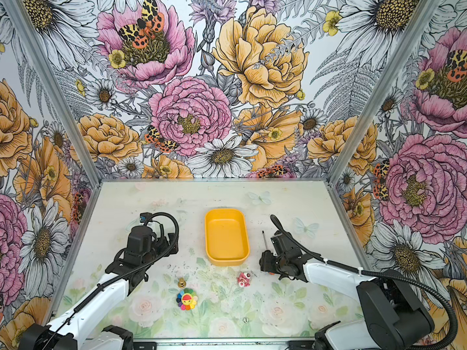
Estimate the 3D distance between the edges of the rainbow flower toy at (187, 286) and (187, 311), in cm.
7.8
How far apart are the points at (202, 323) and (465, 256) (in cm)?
75.3
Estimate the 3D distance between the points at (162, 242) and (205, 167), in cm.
59.5
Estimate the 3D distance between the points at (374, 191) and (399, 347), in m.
0.713
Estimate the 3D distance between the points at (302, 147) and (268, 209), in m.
0.328
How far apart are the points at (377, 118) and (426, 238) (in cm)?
48.1
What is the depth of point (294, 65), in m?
0.874
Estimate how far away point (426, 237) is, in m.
0.757
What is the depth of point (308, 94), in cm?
95.0
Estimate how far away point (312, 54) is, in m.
0.846
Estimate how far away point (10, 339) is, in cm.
72.0
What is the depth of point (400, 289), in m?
0.465
